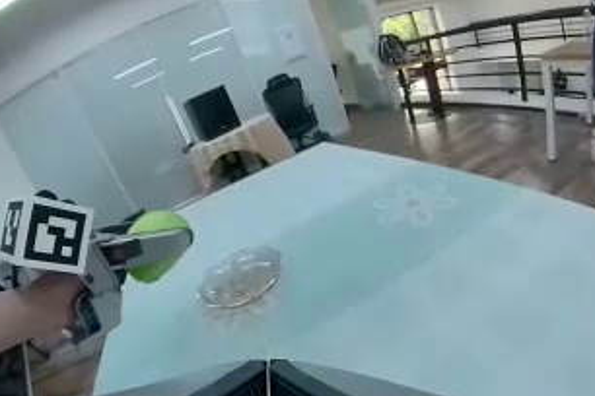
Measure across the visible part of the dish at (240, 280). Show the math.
Actual span: about 16.1 cm
Opposite edges: (201, 299), (281, 259)
Span in the image = sqrt((281 - 201)^2 + (299 - 259)^2) = 89 px
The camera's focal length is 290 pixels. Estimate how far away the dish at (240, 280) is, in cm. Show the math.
Distance from the camera = focal length * actual span / span in the image = 290 * 16.1 / 89 = 52.5 cm
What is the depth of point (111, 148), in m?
3.406
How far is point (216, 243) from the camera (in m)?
0.713
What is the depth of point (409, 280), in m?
0.381
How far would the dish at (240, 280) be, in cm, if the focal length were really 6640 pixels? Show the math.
Distance from the camera = focal length * actual span / span in the image = 6640 * 16.1 / 89 = 1201.2 cm
